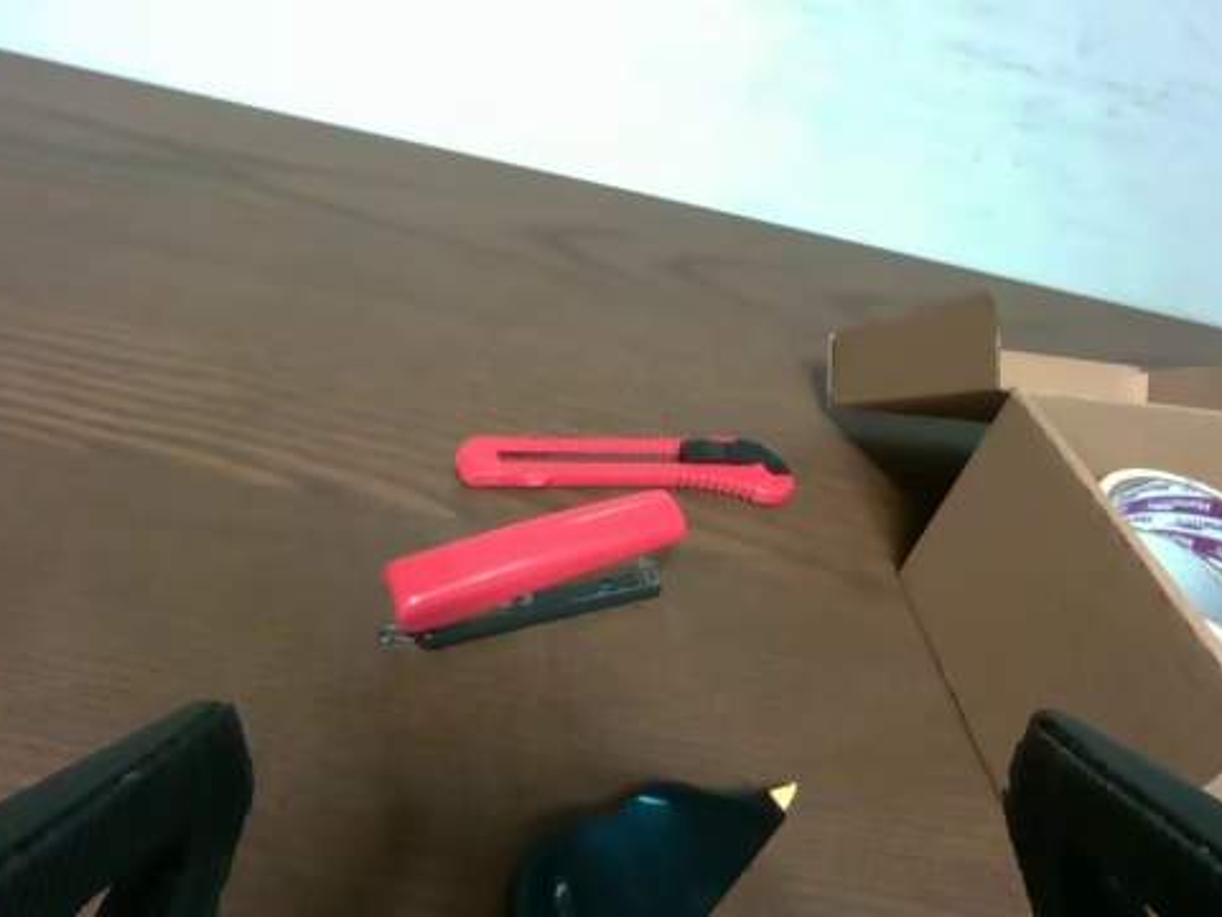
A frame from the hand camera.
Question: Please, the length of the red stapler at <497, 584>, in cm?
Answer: 9.9 cm

